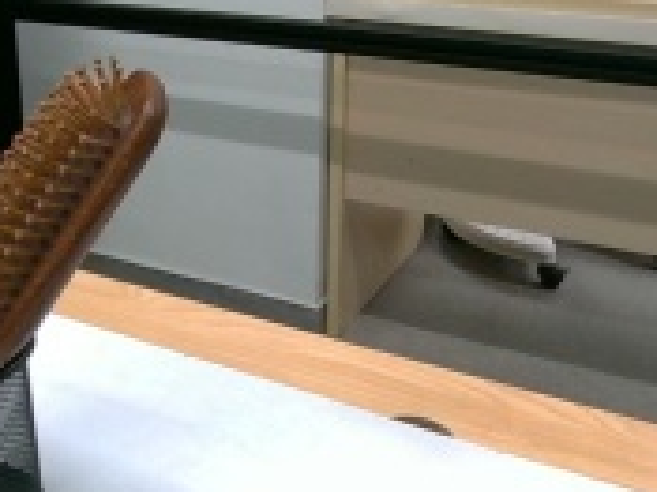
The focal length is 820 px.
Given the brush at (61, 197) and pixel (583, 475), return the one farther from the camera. pixel (583, 475)
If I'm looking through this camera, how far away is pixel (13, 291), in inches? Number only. 11.8
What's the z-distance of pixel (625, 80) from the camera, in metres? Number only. 1.017
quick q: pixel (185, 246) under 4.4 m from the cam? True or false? true
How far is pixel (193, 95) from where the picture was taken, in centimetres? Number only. 163.7
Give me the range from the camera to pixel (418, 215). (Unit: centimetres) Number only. 213.4
